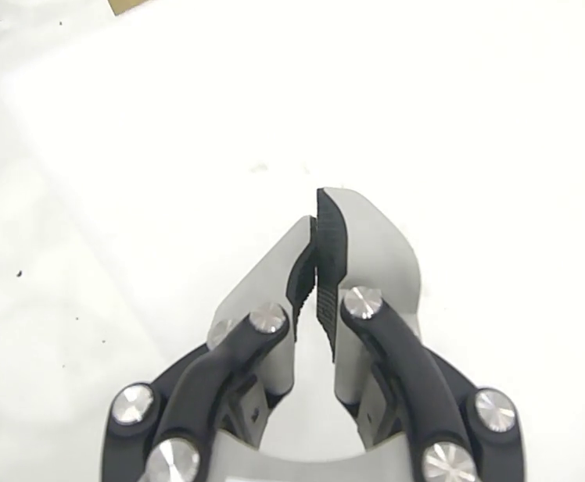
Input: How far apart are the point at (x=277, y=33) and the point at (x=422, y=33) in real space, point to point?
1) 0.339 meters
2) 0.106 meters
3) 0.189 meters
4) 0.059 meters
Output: 2) 0.106 meters
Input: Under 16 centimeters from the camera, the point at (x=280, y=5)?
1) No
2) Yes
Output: 1) No
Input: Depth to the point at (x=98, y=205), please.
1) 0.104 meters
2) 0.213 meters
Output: 2) 0.213 meters
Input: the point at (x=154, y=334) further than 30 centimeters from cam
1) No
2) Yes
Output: 1) No
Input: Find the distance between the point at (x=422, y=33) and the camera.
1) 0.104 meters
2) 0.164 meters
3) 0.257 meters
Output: 3) 0.257 meters
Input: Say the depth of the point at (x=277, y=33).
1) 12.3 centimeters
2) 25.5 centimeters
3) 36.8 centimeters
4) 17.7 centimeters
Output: 2) 25.5 centimeters
